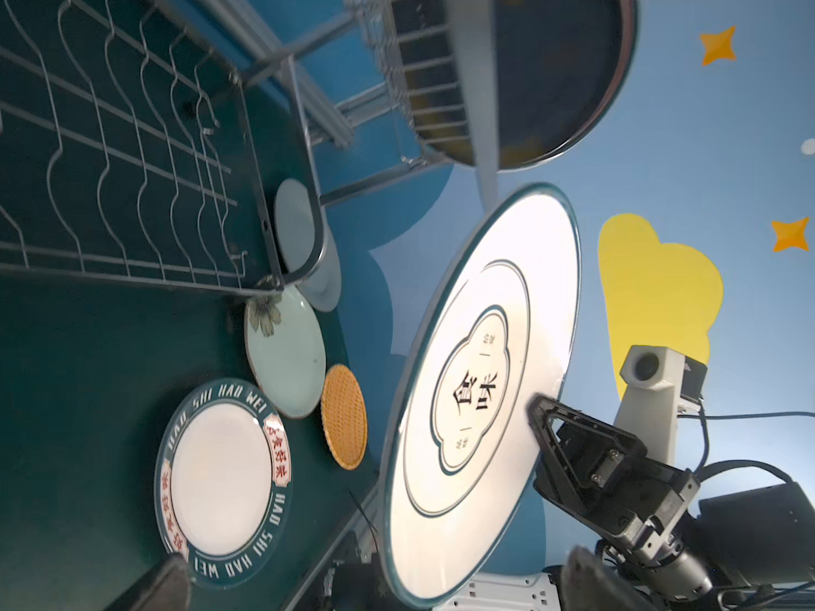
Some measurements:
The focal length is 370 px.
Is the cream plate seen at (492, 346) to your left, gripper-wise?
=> no
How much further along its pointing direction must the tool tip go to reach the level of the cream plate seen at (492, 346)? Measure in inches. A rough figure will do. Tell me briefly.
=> 5 in from the fingertips.
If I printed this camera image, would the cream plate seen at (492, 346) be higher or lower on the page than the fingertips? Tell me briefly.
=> The cream plate seen at (492, 346) is higher in the camera image.
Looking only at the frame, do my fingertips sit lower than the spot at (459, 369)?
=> Yes.
